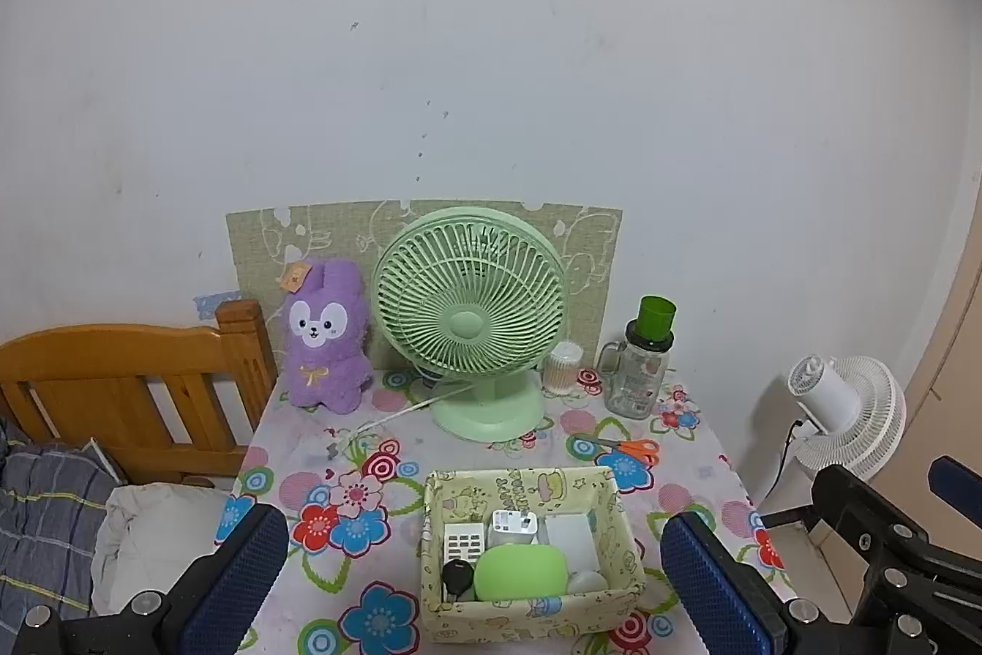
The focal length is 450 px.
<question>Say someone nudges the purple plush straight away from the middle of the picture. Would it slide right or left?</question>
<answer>left</answer>
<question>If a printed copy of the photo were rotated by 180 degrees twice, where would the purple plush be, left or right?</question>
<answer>left</answer>
